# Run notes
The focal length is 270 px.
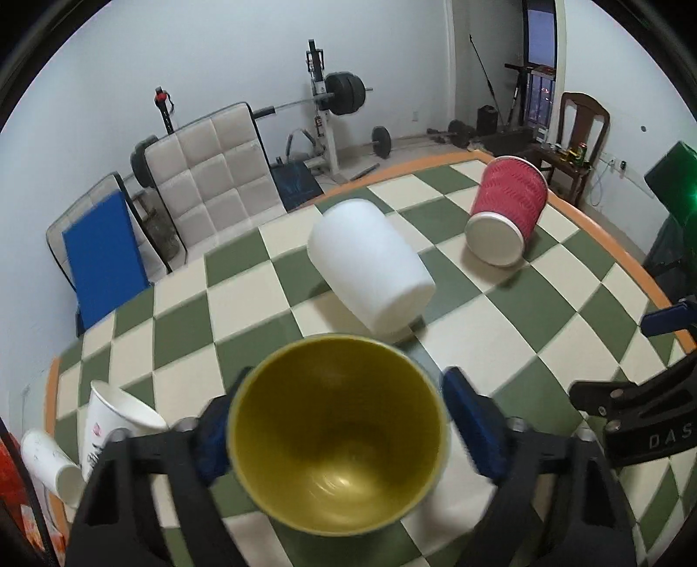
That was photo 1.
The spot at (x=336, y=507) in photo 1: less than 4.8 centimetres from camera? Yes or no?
No
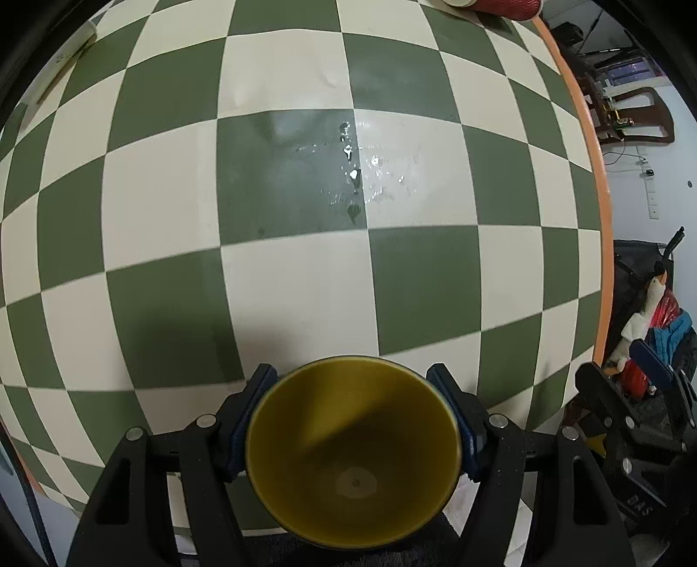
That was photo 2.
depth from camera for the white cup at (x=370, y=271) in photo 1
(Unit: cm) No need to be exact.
18
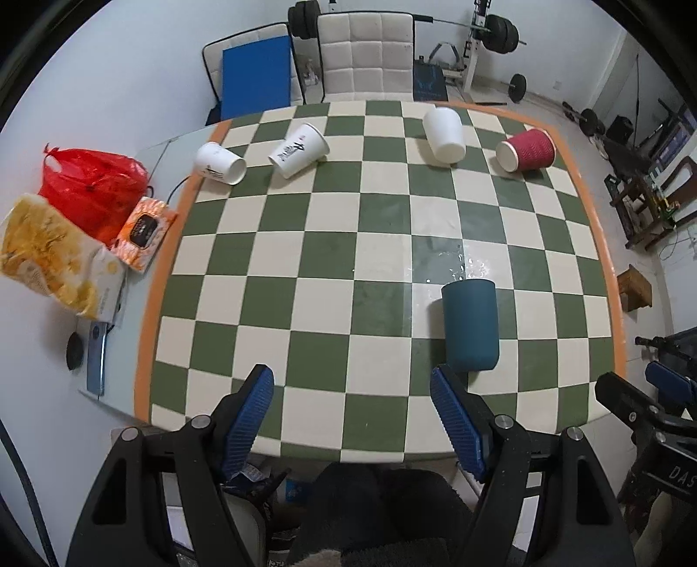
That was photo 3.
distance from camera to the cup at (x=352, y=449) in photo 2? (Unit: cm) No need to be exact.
10
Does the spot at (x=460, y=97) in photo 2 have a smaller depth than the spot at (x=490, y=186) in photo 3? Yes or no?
Yes
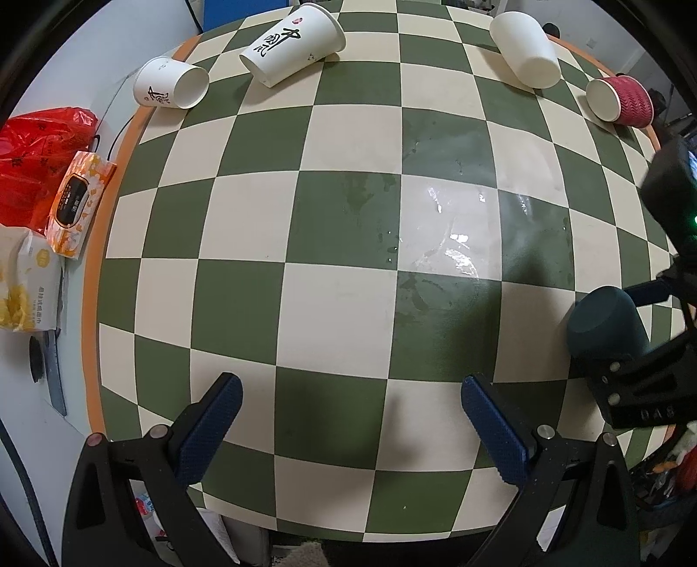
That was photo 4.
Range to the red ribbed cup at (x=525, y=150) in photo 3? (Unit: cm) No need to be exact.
35
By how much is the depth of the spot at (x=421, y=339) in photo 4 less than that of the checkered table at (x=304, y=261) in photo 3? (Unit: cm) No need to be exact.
20
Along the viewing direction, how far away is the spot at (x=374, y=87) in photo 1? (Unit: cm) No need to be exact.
176
